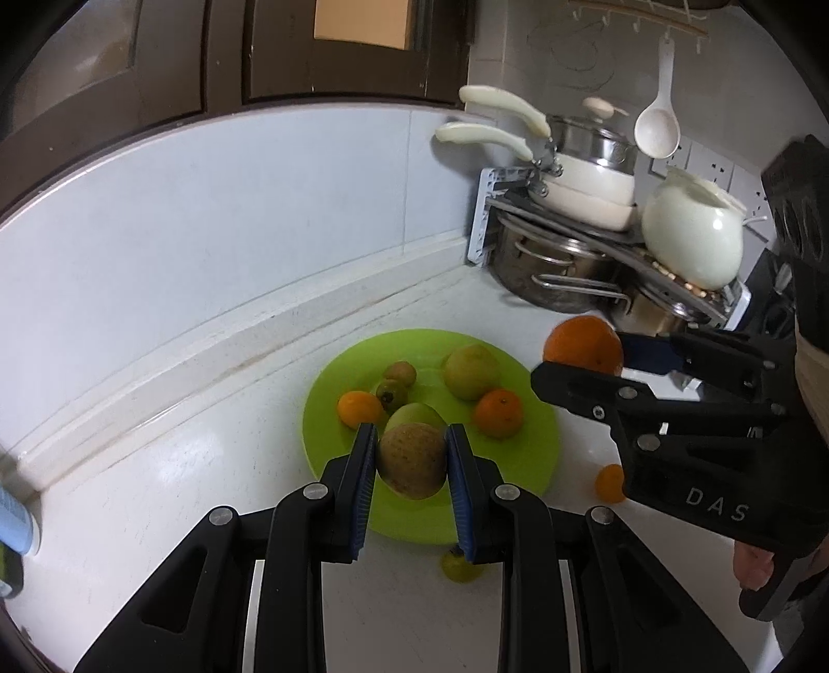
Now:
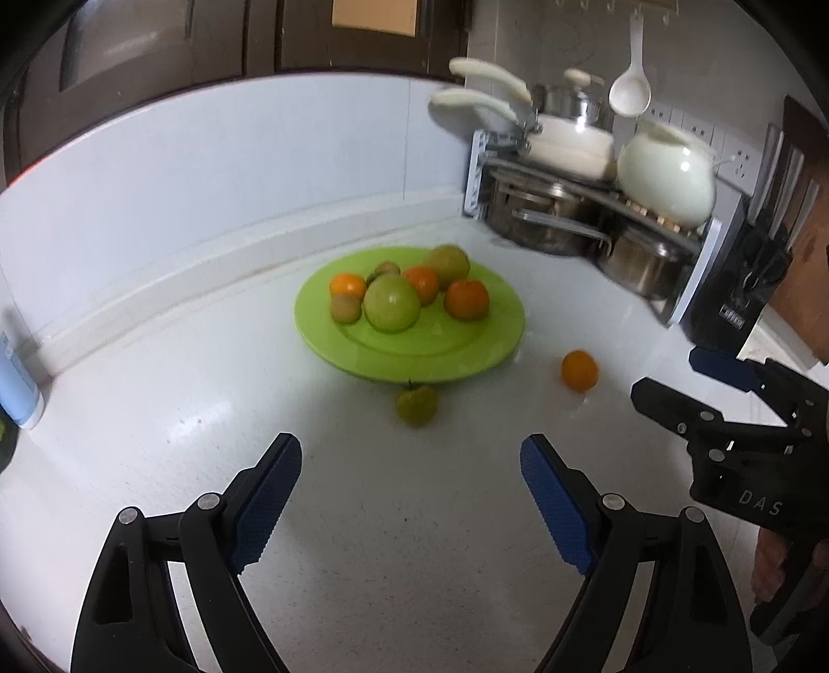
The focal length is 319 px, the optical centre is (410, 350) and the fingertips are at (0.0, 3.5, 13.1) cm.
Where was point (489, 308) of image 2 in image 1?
[523, 423]
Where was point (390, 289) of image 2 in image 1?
[417, 429]
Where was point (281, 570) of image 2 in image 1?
out of view
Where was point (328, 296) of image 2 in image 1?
[337, 417]
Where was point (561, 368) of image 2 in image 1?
[595, 485]
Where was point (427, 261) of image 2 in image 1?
[451, 367]
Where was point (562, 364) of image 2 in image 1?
[596, 481]
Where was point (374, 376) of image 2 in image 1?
[410, 537]
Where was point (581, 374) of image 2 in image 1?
[616, 492]
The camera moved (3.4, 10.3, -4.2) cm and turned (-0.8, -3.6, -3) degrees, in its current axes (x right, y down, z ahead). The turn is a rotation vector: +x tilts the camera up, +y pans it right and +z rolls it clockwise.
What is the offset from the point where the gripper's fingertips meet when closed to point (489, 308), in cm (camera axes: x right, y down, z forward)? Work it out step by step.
Match in image 1: (523, 423)
Lens distortion: small
Without the rotation = (523, 423) rotated by (0.8, 3.6, 3) degrees = (542, 427)
Disparity in y = 427 - 308 = 119 px
Pixels from centre = 427 - 350 = 77 px
Depth = (focal length · move down - pixels from centre · move ahead) / disparity = (319 · 10.3 - 77 · (-4.2)) / 119 = (3285.7 - (-323.4)) / 119 = 3609.1 / 119 = 30.3 cm
Right of the camera ≈ 7.7 cm
Down from the camera ≈ -4.1 cm
From the fingertips = (right, down, depth) - fingertips = (7.7, -4.1, 30.3) - (0.0, 3.5, 13.1) = (7.7, -7.6, 17.2) cm
Would the fingertips close on that exact spot? no
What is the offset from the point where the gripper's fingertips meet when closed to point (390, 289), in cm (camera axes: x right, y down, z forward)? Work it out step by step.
Match in image 1: (417, 429)
Lens distortion: small
Without the rotation = (417, 429) rotated by (0.8, 3.6, 3) degrees = (433, 425)
Disparity in y = 425 - 289 = 136 px
Pixels from centre = 425 - 350 = 75 px
Depth = (focal length · move down - pixels from centre · move ahead) / disparity = (319 · 10.3 - 75 · (-4.2)) / 136 = (3285.7 - (-315)) / 136 = 3600.7 / 136 = 26.5 cm
Right of the camera = (x - centre x) · depth / focal length = (390 - 410) · 26.5 / 319 = -1.7 cm
Down from the camera = (y - centre y) · depth / focal length = (289 - 350) · 26.5 / 319 = -5.1 cm
From the fingertips = (right, down, depth) - fingertips = (-1.7, -5.1, 26.5) - (0.0, 3.5, 13.1) = (-1.7, -8.6, 13.4) cm
Would the fingertips close on that exact spot? no
